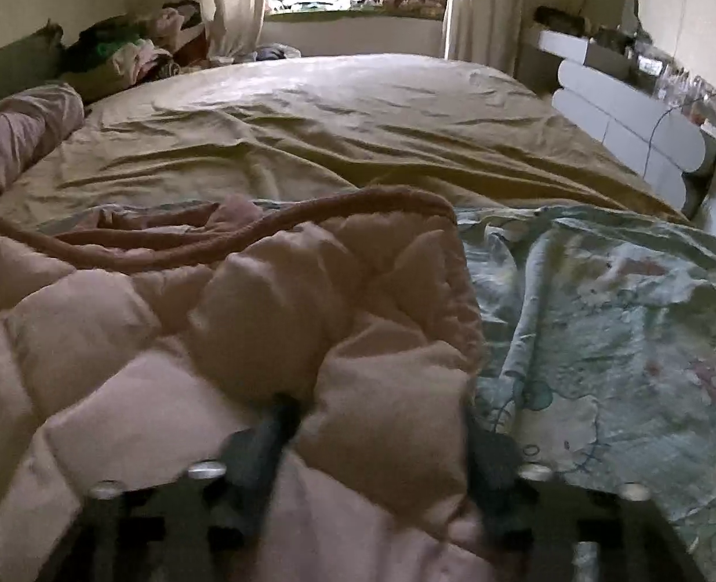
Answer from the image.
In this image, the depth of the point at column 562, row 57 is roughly 145 centimeters.
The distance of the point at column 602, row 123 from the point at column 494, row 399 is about 166 centimeters.
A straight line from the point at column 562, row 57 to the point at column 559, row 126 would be 152 centimeters long.
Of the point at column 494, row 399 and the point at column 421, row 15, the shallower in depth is the point at column 494, row 399.
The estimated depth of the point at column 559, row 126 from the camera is 59 centimeters.
